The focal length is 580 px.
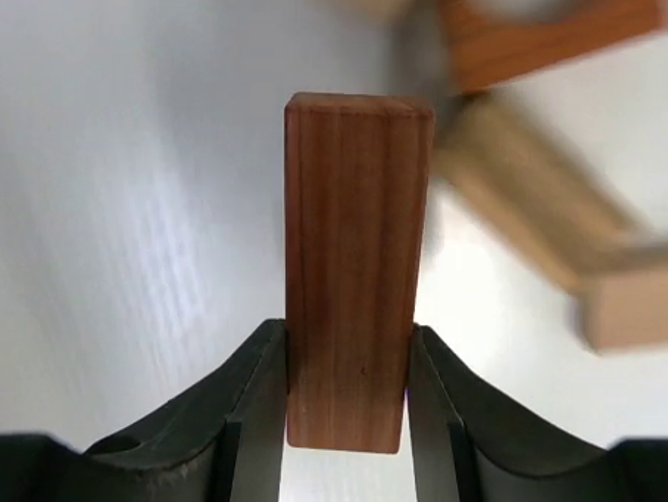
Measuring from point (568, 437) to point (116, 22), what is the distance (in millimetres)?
167

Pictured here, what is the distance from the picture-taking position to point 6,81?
0.600ft

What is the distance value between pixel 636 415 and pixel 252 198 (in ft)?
0.536

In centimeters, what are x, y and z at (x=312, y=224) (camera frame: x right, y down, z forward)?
(-0.4, -0.5, 12.1)

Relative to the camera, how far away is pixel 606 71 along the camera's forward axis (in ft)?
0.565

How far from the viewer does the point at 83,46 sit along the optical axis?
17.8cm

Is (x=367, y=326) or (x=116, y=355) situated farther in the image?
(x=116, y=355)

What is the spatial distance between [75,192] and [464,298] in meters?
0.136

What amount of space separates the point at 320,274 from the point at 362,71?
0.079 m

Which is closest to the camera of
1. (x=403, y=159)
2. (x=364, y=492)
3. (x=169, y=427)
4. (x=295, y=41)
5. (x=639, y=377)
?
(x=169, y=427)

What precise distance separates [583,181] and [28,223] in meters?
0.177

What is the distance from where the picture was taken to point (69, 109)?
185mm

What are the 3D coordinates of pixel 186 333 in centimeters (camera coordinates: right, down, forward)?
(-5.3, 3.0, 21.0)

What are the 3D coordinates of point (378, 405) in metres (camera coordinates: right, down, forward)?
(0.011, 0.038, 0.140)

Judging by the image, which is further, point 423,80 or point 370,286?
point 423,80

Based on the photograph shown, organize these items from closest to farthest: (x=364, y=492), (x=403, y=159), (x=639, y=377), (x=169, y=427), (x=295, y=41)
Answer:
(x=169, y=427)
(x=403, y=159)
(x=295, y=41)
(x=639, y=377)
(x=364, y=492)

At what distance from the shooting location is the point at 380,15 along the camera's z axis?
0.472 ft

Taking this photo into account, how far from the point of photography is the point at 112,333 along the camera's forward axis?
212 mm

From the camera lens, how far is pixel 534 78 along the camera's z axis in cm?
17.4

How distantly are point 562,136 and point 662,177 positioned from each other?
3.6 cm

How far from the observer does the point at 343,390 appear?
0.456ft

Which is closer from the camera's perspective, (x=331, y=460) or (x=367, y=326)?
(x=367, y=326)

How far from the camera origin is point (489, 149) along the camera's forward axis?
154 mm
